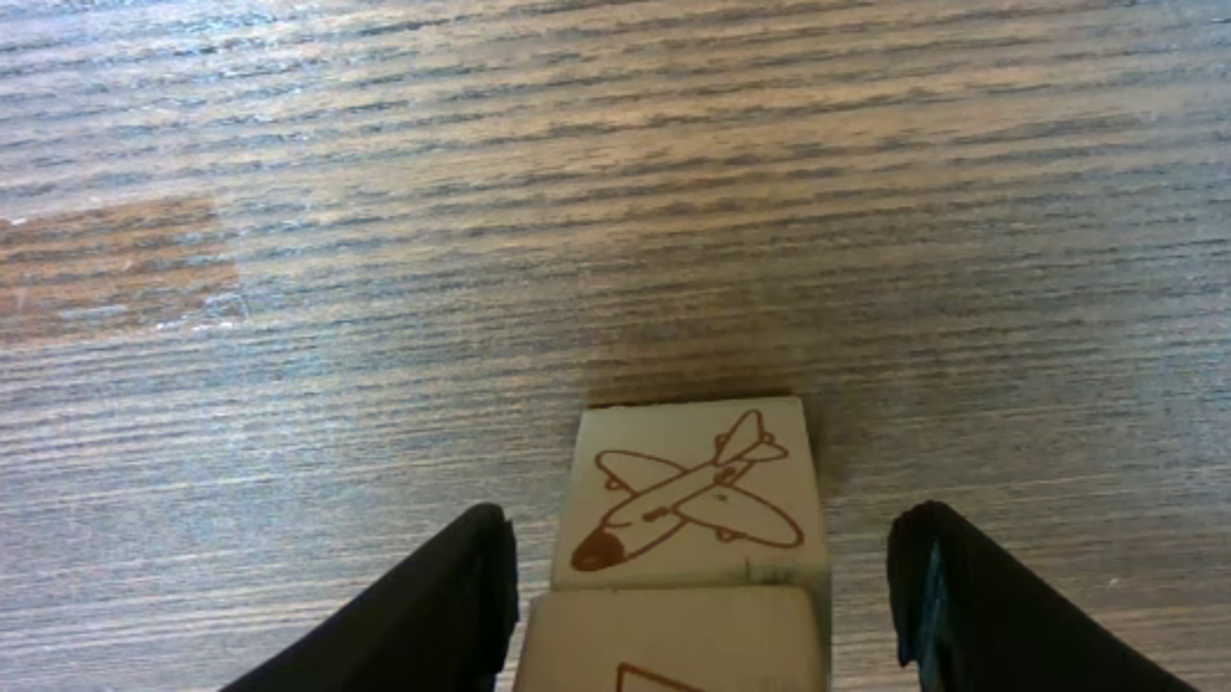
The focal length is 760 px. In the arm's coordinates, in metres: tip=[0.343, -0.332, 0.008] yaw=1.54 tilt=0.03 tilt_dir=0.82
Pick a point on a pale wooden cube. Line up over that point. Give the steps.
Pale wooden cube: pixel (700, 637)
Where the gripper would land: (705, 451)
Error right in the picture ≈ -0.001 m
Error up in the picture ≈ 0.009 m (measured in the arm's xy plane; from this camera angle, the point appears below the landing spot)
Picture right, in the arm's axes = (cos(yaw), sin(yaw)) = (cos(1.54), sin(1.54)) = (0.031, 1.000)
Picture up, in the arm's axes = (-sin(yaw), cos(yaw)) = (-1.000, 0.031)
Move = error right · picture right + error up · picture up = -0.001 · (0.031, 1.000) + 0.009 · (-1.000, 0.031) = (-0.009, -0.001) m
New position = tip + move = (0.343, -0.332) + (-0.009, -0.001) = (0.334, -0.333) m
Length of the move = √((-0.009)² + (-0.001)²) = 0.009 m
Lined up before moving (within 0.02 m)? 0.009 < 0.02, so yes
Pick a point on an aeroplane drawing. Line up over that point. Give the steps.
Aeroplane drawing: pixel (684, 495)
Where the gripper would land: (705, 451)
Error right in the picture ≈ -0.002 m
Error up in the picture ≈ 0.010 m (measured in the arm's xy plane; from this camera angle, the point appears below the landing spot)
Picture right, in the arm's axes = (cos(yaw), sin(yaw)) = (cos(1.54), sin(1.54)) = (0.031, 1.000)
Picture up, in the arm's axes = (-sin(yaw), cos(yaw)) = (-1.000, 0.031)
Move = error right · picture right + error up · picture up = -0.002 · (0.031, 1.000) + 0.010 · (-1.000, 0.031) = (-0.010, -0.002) m
New position = tip + move = (0.343, -0.332) + (-0.010, -0.002) = (0.333, -0.334) m
Length of the move = √((-0.010)² + (-0.002)²) = 0.010 m
Lined up before moving (within 0.02 m)? 0.010 < 0.02, so yes
